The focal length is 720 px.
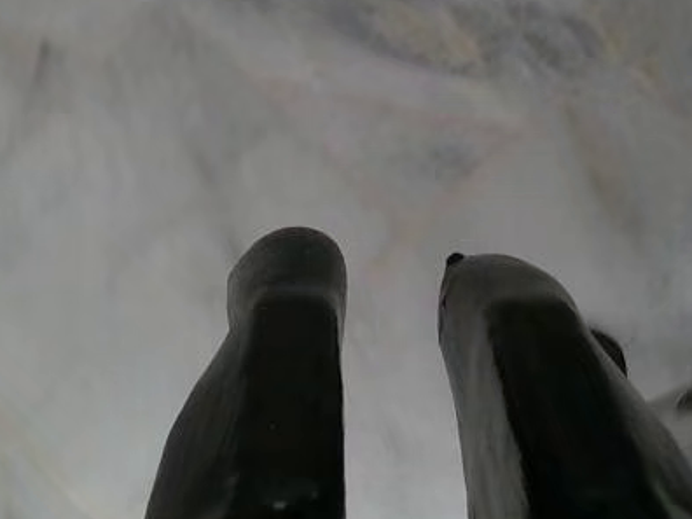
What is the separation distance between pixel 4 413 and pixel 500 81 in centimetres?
56.2

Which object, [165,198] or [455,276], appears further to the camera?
[165,198]

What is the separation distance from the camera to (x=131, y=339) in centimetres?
67.3

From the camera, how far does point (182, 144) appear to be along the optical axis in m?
0.666

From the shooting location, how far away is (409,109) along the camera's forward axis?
65.1 centimetres

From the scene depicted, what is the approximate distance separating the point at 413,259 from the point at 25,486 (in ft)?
1.385

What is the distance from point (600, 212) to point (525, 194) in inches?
2.70

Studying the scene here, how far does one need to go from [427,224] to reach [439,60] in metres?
0.153

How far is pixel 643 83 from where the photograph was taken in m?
0.640

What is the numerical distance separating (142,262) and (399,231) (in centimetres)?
24.4

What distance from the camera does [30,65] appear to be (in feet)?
2.237

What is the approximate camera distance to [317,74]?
65.6 centimetres

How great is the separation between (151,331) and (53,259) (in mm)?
119

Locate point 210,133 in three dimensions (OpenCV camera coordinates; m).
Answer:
(-0.129, -0.120, 0.664)

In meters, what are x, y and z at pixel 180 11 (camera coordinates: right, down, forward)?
(-0.161, -0.241, 0.667)

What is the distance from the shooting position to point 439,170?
0.649 metres

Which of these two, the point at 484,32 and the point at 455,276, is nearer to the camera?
the point at 455,276

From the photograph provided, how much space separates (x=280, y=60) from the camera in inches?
25.93

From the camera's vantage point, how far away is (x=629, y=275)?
64.3 centimetres

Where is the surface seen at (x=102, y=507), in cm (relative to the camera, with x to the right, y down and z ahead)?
(-22.7, 23.0, 67.7)
